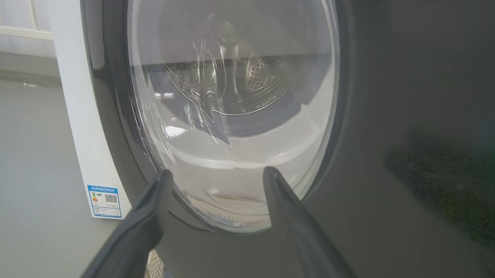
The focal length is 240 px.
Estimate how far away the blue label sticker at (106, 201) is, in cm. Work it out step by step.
Actual size ≈ 7.1 cm
Opposite edges: (90, 204), (119, 199)
Size in pixels = √((119 - 90)² + (204 - 199)²) = 29 px
Distance from the camera = focal length × actual size / size in pixels = 240 × 7.1 / 29 = 58.8 cm
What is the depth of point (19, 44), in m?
1.136
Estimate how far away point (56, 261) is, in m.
0.488
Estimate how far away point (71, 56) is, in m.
0.370
